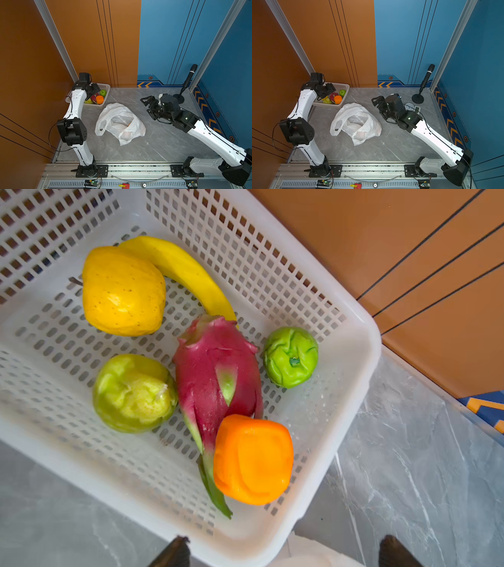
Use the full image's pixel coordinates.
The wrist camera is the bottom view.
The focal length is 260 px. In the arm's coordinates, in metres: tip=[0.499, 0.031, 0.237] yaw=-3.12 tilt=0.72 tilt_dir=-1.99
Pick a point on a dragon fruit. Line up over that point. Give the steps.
Dragon fruit: pixel (217, 373)
Where the gripper would land: (228, 499)
Offset right in the picture ~ -0.012 m
Offset up in the picture ~ 0.098 m
Picture right, in the arm's axes = (cos(yaw), sin(yaw)) = (cos(-3.12), sin(-3.12)) = (-1.000, -0.022)
Picture up, in the arm's axes = (-sin(yaw), cos(yaw)) = (0.022, -1.000)
Move = offset right * picture right + offset up * picture up = -0.012 * (-1.000, -0.022) + 0.098 * (0.022, -1.000) = (0.014, -0.098) m
Goal = tip + move = (0.499, 0.031) + (0.014, -0.098) = (0.513, -0.067) m
Distance to move = sqrt(0.014**2 + (-0.098)**2) = 0.099 m
Lined up already (within 0.02 m)? 0.099 >= 0.02, so no
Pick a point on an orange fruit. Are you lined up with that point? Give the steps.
Orange fruit: pixel (252, 459)
Where the gripper would land: (228, 499)
Offset right in the picture ~ 0.017 m
Offset up in the picture ~ 0.030 m
Picture right, in the arm's axes = (cos(yaw), sin(yaw)) = (cos(-3.12), sin(-3.12)) = (-1.000, -0.022)
Picture up, in the arm's axes = (-sin(yaw), cos(yaw)) = (0.022, -1.000)
Move = offset right * picture right + offset up * picture up = 0.017 * (-1.000, -0.022) + 0.030 * (0.022, -1.000) = (-0.016, -0.030) m
Goal = tip + move = (0.499, 0.031) + (-0.016, -0.030) = (0.483, 0.001) m
Distance to move = sqrt((-0.016)**2 + (-0.030)**2) = 0.034 m
Lined up (within 0.02 m)? 0.034 >= 0.02, so no
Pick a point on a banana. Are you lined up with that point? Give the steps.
Banana: pixel (185, 269)
Where the gripper would land: (228, 499)
Offset right in the picture ~ -0.044 m
Offset up in the picture ~ 0.220 m
Picture right, in the arm's axes = (cos(yaw), sin(yaw)) = (cos(-3.12), sin(-3.12)) = (-1.000, -0.022)
Picture up, in the arm's axes = (-sin(yaw), cos(yaw)) = (0.022, -1.000)
Move = offset right * picture right + offset up * picture up = -0.044 * (-1.000, -0.022) + 0.220 * (0.022, -1.000) = (0.049, -0.219) m
Goal = tip + move = (0.499, 0.031) + (0.049, -0.219) = (0.548, -0.188) m
Distance to move = sqrt(0.049**2 + (-0.219)**2) = 0.224 m
Lined up (within 0.02 m)? 0.224 >= 0.02, so no
